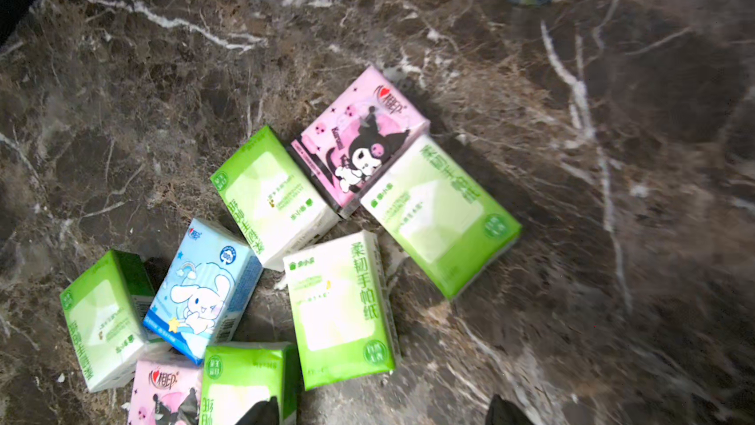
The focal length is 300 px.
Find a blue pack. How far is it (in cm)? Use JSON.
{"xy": [201, 299], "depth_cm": 18.6}
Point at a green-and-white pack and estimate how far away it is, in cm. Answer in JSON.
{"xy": [438, 213], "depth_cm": 15.8}
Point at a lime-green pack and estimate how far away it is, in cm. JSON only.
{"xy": [248, 372], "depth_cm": 17.1}
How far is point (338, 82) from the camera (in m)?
0.219
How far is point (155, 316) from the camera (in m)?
0.193
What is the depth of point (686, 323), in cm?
15.2
